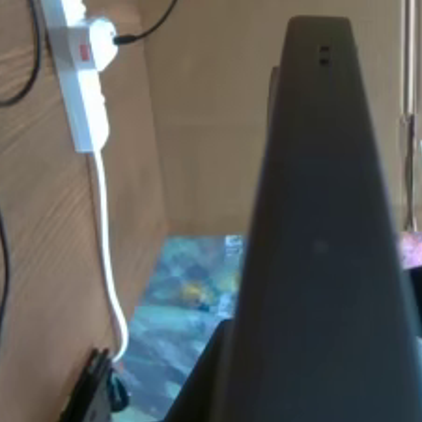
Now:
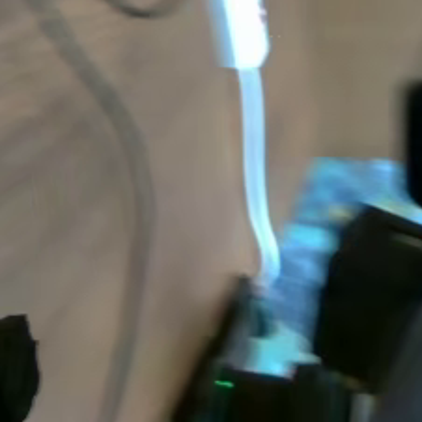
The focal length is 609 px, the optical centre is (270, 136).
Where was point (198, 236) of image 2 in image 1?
[53, 309]
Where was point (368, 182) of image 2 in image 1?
[217, 257]
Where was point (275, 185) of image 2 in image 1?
[128, 262]
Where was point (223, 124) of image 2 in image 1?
[75, 203]
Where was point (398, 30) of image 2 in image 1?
[237, 116]
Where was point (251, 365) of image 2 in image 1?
out of view
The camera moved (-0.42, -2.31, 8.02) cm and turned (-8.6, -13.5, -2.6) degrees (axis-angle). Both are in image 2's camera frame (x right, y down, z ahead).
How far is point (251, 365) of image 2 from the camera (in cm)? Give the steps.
In image 1: out of view, so can't triangulate
Estimated depth ≈ 63.0 cm
